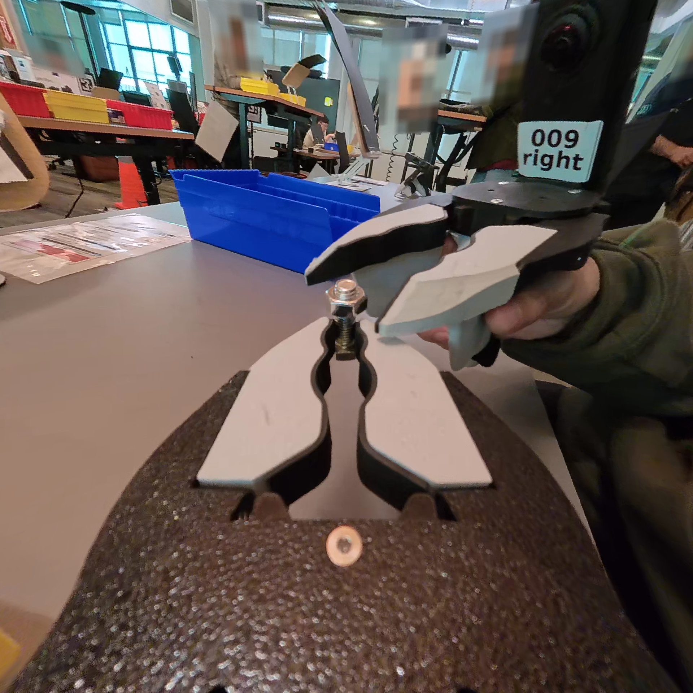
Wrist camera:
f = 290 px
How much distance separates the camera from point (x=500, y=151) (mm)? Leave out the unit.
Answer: 2424
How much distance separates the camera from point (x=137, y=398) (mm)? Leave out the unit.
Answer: 217
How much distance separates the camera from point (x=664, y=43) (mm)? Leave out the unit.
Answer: 3415
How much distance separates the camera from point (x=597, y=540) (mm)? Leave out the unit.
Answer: 203
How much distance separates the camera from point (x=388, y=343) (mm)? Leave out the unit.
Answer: 108
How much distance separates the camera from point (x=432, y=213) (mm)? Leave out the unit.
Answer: 162
